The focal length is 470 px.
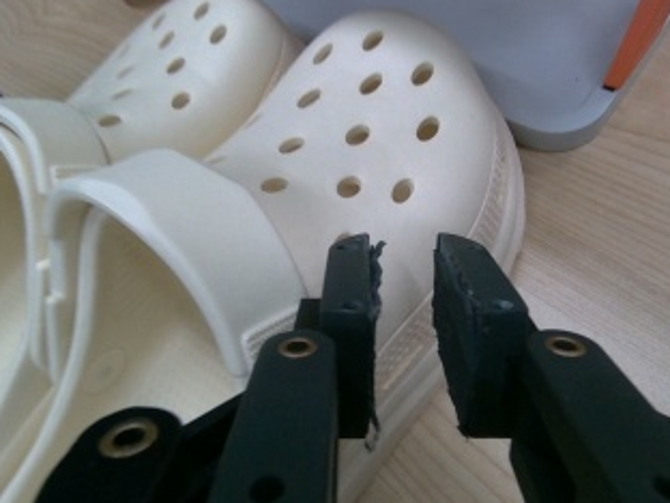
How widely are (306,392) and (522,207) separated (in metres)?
0.138

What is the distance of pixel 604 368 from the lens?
0.211 feet

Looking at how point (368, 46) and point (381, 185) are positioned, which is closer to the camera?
point (381, 185)

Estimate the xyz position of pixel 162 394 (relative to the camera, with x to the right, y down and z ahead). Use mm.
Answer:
(-60, 50, 168)

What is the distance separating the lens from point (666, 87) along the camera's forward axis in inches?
7.46

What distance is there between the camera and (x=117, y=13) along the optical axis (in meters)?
0.356

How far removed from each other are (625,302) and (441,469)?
0.288 ft

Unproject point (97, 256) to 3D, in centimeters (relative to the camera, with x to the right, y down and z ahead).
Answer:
(-6.5, 0.1, 13.3)

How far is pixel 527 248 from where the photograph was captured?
0.179 meters

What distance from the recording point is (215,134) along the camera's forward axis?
192mm

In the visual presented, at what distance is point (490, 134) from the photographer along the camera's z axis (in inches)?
5.93

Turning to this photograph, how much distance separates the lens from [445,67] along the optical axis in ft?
0.515

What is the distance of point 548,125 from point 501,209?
5.7cm

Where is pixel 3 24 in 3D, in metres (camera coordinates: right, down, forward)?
(-0.275, -0.189, 0.404)

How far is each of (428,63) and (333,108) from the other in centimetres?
3.6

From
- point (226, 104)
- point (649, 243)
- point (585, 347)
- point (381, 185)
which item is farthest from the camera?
point (226, 104)

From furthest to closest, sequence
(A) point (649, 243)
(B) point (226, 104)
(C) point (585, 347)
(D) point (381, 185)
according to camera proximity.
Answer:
(B) point (226, 104) > (A) point (649, 243) > (D) point (381, 185) > (C) point (585, 347)

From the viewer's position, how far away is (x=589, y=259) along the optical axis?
16.9 cm

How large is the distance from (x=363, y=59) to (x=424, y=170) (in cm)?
5.6

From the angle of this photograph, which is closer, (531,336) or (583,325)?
(531,336)

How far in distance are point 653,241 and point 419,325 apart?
106 millimetres

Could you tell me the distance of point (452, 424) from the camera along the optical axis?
16.1 cm

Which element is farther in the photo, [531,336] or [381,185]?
[381,185]
